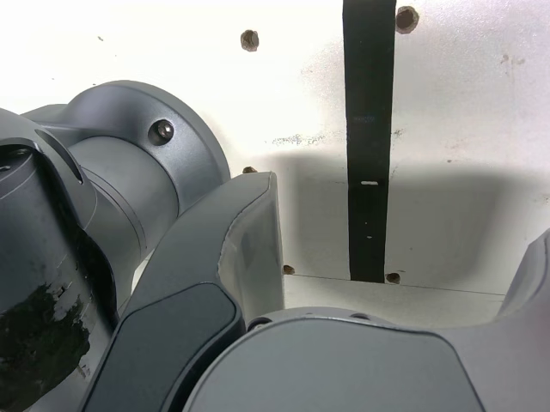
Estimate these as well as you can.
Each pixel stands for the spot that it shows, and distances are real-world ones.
[request] dist the point at 76,318 to the point at 217,343? Round it. Reply in plain English.
[reply] roughly 0.08 meters
[request] Work out how far the point at 217,343 is from the camera's viewpoint. Round it. Reply in plain English.
[reply] About 0.06 meters.
[request] What distance separates the point at 34,14 from the camera? Round it. Reply in plain English.
[reply] That's 0.17 meters.
[request] For this image, determine the depth of the point at 271,96. Round it. Reply in plain English.
[reply] 0.16 meters.
[request] Distance of the point at 346,136 relative to the point at 540,184? Round it. Reply in plain English.
[reply] Estimated: 0.09 meters.
[request] The point at 34,14 to the point at 271,96, how far? Round it. Reply in plain English.
[reply] 0.13 meters
[request] Which one is more in the foreground, the point at 272,71 or the point at 76,318? Reply in plain English.
[reply] The point at 76,318 is closer to the camera.
[request] Check whether the distance from the camera to the point at 540,184 exceeds 0.06 meters. Write 1 for yes and 0 for no.
[reply] 1
